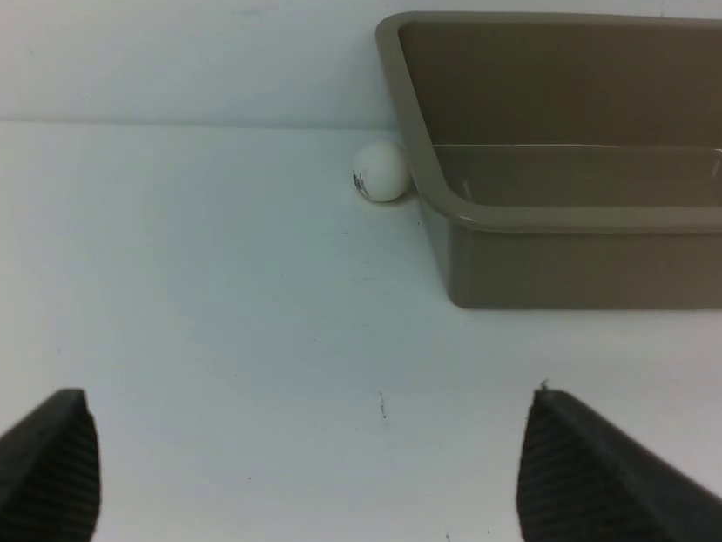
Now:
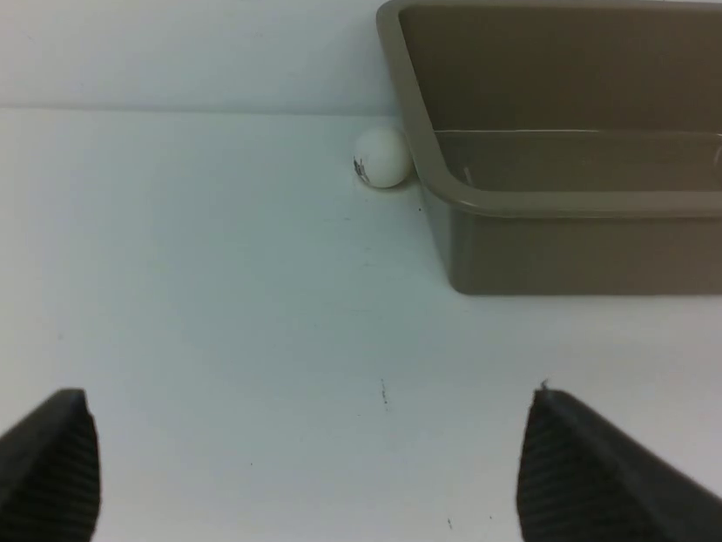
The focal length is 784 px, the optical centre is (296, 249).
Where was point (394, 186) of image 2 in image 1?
[393, 200]
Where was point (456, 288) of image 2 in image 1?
[455, 302]
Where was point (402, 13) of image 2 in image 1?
[402, 29]
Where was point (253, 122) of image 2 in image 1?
[252, 136]
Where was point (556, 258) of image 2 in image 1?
[555, 272]
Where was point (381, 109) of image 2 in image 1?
[380, 123]
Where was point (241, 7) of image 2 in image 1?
[241, 22]
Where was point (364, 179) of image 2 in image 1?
[363, 193]
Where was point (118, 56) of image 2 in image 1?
[118, 70]
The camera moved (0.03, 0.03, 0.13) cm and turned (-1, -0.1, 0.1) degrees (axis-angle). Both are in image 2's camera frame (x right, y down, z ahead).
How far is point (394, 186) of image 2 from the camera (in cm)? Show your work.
In image 1: (393, 200)
Lens distortion: small
With the camera's turn undone = (393, 200) rotated by (1, 0.1, -0.1) degrees = (394, 186)
Disparity in x = 394 - 394 = 0 px, too small to triangulate
Depth ≈ 52.9 cm
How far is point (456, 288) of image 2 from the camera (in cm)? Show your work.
In image 1: (455, 302)
Lens distortion: small
With the camera's turn undone = (455, 302) rotated by (1, 0.1, -0.1) degrees = (456, 288)
Disparity in x = 456 - 456 = 0 px, too small to triangulate
Depth ≈ 45.0 cm
